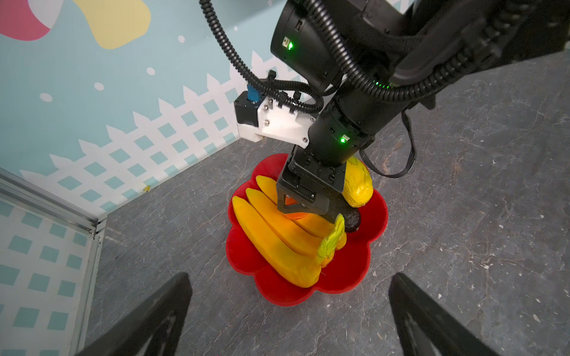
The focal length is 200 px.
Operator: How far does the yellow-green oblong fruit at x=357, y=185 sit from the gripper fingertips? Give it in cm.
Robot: 21.1
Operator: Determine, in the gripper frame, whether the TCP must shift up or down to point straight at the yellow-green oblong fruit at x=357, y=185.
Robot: down
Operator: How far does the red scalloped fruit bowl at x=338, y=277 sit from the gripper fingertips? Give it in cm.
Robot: 18.7
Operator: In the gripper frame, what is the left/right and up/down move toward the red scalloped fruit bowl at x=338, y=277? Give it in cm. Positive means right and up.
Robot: (6.6, -13.8)
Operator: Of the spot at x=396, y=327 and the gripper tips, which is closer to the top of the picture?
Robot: the gripper tips
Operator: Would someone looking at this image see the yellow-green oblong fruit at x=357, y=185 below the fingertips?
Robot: no
